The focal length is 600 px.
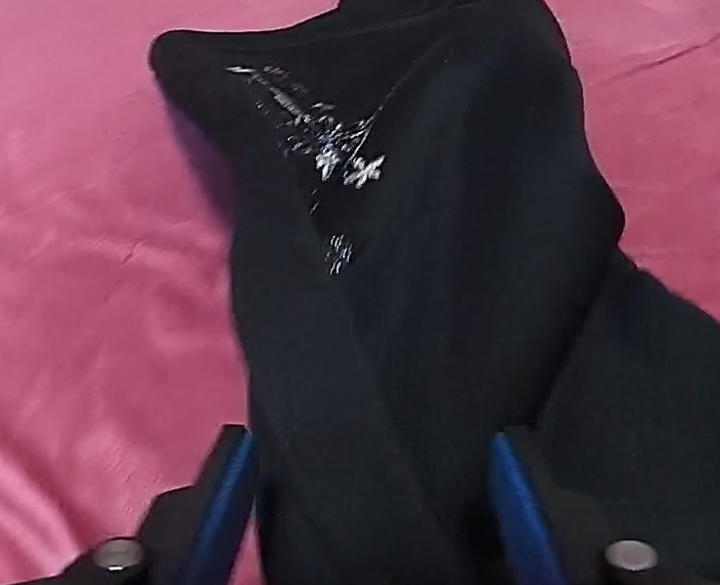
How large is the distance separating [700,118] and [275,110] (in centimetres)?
26.5

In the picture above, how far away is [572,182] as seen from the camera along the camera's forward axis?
194mm

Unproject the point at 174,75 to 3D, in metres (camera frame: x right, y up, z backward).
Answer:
(-0.099, 0.114, -0.295)

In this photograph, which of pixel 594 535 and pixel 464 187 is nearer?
pixel 594 535

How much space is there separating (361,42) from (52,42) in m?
0.248

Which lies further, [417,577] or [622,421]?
[622,421]

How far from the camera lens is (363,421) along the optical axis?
0.456 ft

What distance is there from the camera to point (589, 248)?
0.188 m

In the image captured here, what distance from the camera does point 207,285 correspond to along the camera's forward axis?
0.806ft

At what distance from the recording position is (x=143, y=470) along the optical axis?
0.644 ft

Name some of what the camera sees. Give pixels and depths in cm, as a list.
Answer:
- pants (435, 231): 18.9 cm

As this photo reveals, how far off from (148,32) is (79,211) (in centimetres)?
18.4

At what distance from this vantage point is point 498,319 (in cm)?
17.7

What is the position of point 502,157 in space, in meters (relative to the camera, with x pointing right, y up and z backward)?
(0.049, 0.047, -0.202)

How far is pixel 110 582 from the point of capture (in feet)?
0.223

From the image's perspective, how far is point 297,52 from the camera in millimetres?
320

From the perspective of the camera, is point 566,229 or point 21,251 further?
point 21,251

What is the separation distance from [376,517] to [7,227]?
239mm
